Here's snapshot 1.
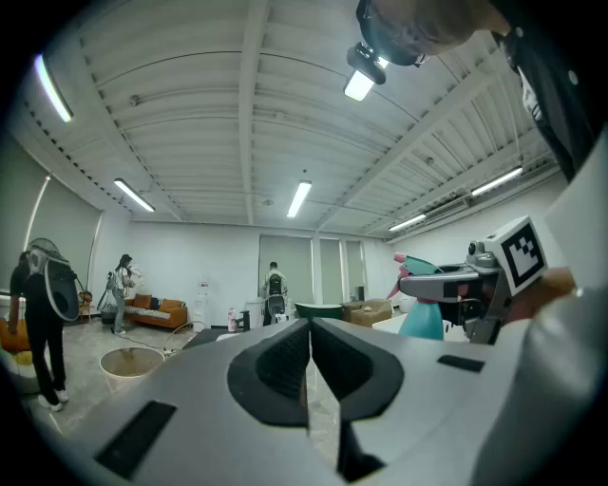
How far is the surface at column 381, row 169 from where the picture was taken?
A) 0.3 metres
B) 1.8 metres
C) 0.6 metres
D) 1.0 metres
B

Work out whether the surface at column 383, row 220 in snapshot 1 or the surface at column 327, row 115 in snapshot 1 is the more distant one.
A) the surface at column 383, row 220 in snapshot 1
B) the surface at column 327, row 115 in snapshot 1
A

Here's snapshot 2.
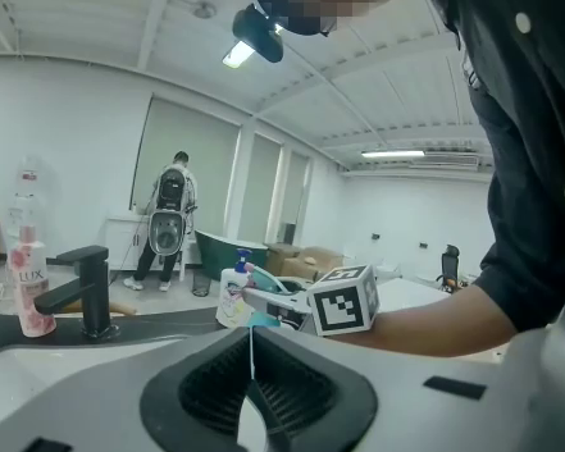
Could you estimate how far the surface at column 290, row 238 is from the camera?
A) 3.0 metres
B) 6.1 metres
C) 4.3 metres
C

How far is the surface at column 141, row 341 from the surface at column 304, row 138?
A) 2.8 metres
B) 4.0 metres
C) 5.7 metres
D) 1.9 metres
B

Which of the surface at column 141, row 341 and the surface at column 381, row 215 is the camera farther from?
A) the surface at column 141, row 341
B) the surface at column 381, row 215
B

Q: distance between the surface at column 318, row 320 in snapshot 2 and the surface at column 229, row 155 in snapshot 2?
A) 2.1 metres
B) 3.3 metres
B

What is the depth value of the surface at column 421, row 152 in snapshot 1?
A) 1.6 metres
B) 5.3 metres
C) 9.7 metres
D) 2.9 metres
A

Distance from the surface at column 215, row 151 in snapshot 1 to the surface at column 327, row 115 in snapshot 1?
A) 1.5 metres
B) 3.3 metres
A

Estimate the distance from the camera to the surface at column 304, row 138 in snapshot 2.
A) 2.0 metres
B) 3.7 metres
B

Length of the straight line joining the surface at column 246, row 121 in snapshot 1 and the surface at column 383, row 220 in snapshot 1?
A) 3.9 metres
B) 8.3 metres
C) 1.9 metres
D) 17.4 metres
A

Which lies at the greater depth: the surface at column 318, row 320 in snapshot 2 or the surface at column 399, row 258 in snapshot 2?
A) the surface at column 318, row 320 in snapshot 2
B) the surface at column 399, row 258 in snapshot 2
B

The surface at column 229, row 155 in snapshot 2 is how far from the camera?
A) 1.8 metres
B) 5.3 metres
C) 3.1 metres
C

